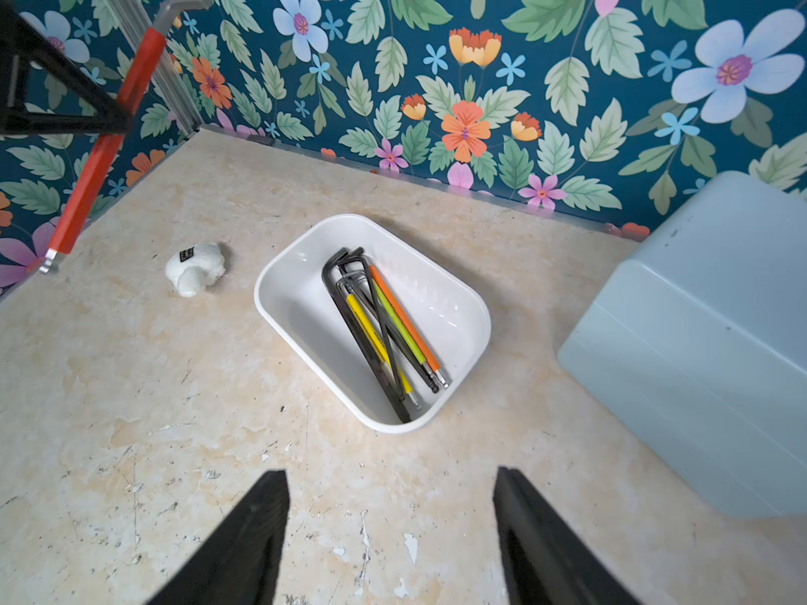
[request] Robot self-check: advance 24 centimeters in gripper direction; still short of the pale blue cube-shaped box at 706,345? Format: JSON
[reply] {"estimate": false}
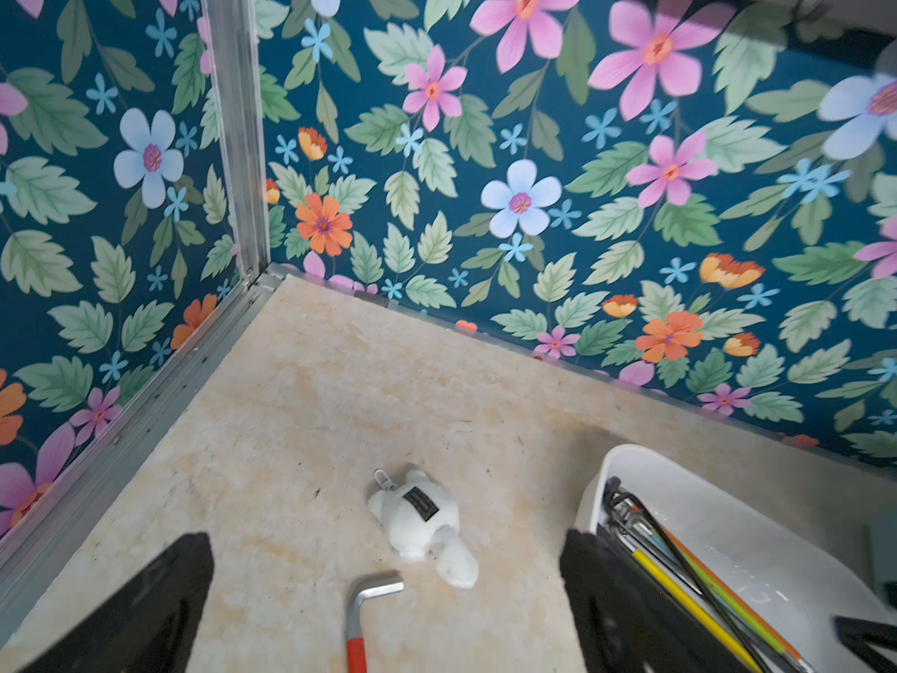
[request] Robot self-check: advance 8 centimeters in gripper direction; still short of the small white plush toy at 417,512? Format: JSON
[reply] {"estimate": true}
